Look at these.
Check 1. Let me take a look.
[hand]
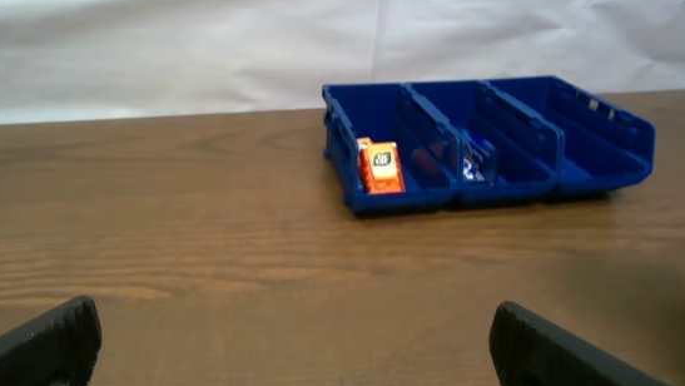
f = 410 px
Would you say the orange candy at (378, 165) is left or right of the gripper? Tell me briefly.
Right, as far as I can tell.

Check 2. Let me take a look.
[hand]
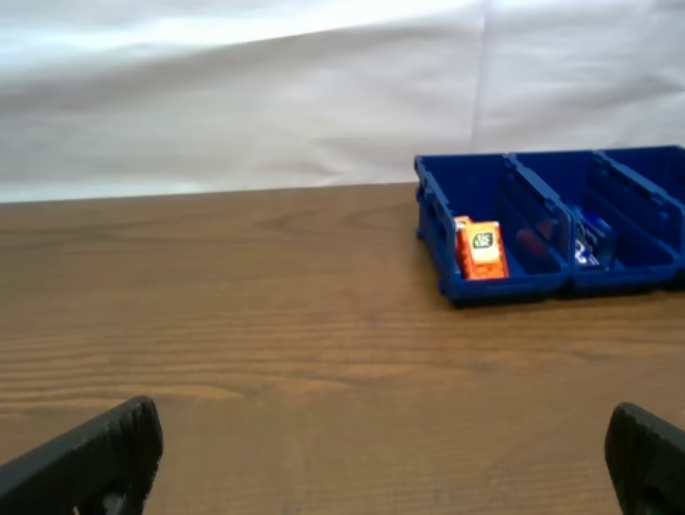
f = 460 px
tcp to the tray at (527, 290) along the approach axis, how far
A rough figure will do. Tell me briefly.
Still 269 millimetres.

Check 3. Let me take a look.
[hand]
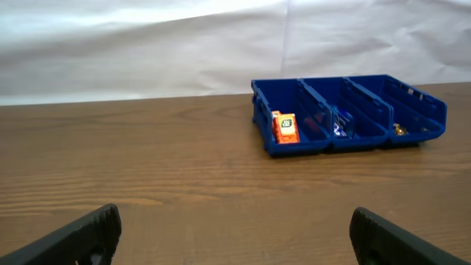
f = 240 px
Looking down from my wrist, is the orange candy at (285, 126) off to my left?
nope

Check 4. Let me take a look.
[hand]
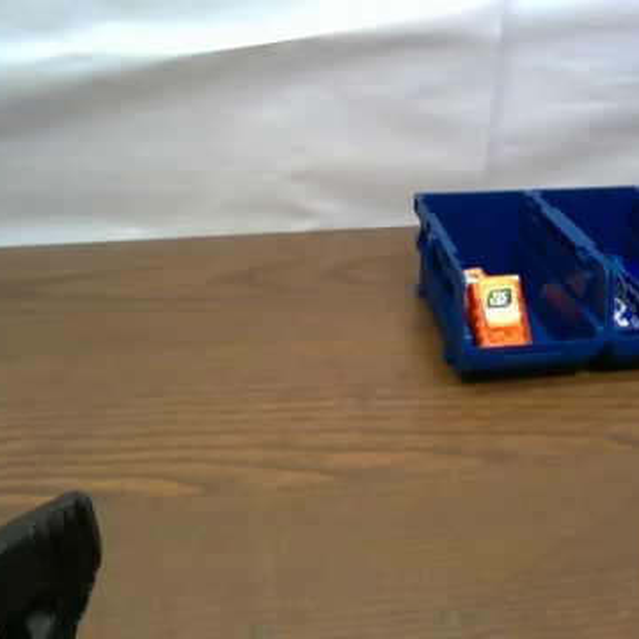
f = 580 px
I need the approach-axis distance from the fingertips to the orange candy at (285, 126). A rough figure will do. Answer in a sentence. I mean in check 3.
It's 297 millimetres.

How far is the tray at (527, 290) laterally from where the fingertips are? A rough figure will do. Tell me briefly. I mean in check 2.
About 110 millimetres right, I think.

